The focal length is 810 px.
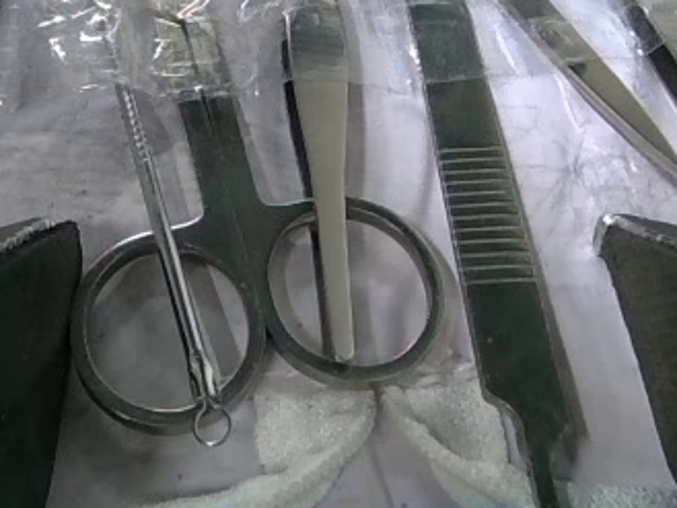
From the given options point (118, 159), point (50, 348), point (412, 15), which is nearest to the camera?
point (50, 348)

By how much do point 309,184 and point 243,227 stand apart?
1.2cm

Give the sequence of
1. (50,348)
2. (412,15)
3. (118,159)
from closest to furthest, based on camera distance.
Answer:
(50,348), (118,159), (412,15)

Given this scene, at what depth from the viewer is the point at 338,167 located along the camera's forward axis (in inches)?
4.55

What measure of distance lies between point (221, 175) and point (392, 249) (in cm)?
2.6

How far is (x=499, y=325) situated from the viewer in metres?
0.105

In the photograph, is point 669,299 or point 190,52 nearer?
point 669,299

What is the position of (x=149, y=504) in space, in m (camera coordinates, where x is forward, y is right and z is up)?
(0.088, -0.021, -0.027)

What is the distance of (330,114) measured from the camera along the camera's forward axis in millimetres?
121

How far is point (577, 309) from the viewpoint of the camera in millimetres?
109

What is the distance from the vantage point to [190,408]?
0.094 meters

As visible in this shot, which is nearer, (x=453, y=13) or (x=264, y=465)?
(x=264, y=465)

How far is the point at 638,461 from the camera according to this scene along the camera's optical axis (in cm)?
9.7

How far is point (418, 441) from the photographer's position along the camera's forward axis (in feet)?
0.313

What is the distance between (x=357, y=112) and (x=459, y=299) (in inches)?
1.39

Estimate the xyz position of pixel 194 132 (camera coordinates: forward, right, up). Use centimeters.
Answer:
(11.8, -2.2, 1.8)

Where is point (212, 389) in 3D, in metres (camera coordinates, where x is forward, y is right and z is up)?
(0.096, -0.015, -0.016)

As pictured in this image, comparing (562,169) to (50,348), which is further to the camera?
(562,169)

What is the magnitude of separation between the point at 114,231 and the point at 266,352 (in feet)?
0.090

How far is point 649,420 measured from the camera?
10.0cm

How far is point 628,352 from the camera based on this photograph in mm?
106
